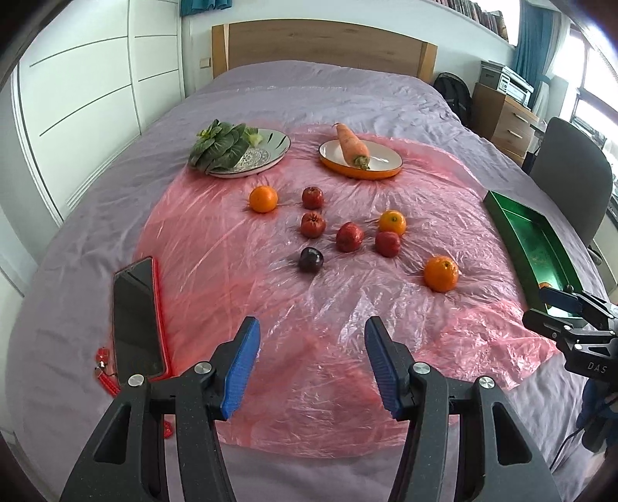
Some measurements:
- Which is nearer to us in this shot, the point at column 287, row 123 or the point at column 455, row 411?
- The point at column 455, row 411.
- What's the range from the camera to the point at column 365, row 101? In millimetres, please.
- 804 millimetres.
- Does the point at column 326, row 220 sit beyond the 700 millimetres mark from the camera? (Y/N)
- N.
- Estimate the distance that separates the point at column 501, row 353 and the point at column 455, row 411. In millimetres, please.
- 210 millimetres.
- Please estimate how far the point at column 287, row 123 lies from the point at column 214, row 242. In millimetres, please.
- 419 millimetres.
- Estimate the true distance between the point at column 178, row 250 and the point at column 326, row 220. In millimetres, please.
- 196 millimetres.
